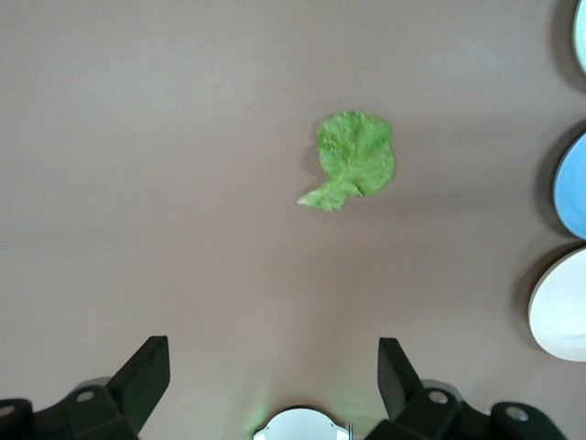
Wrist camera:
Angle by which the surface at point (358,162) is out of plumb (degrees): 89
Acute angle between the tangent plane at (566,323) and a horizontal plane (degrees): 4
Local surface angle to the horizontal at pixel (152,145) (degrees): 0
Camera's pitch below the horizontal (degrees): 72
